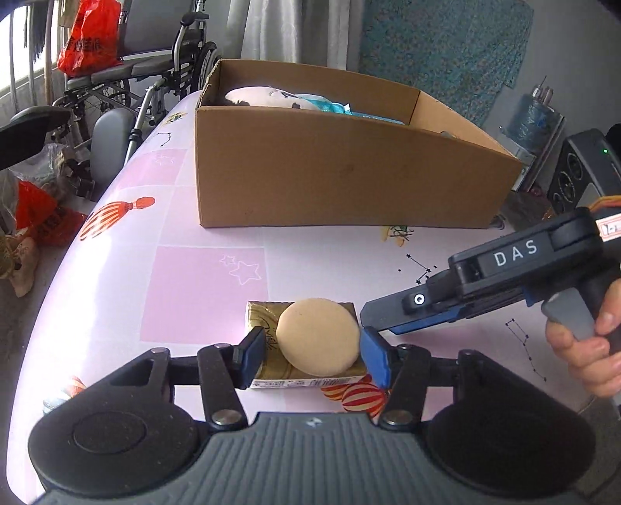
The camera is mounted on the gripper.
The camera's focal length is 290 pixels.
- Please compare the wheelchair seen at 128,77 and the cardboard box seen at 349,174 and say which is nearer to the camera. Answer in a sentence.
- Between the wheelchair seen at 128,77 and the cardboard box seen at 349,174, the one more in the foreground is the cardboard box.
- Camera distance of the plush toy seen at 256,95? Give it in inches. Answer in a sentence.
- The camera is separated from the plush toy seen at 256,95 by 9.5 inches.
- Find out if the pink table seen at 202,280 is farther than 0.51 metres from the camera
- No.
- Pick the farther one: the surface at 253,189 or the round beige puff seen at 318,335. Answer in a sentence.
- Comparing the round beige puff seen at 318,335 and the surface at 253,189, the more distant object is the surface at 253,189.
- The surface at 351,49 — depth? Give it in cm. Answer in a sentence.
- The depth of the surface at 351,49 is 86.4 centimetres.
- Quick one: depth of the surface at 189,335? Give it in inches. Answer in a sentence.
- Seen from the camera, the surface at 189,335 lies at a depth of 7.4 inches.
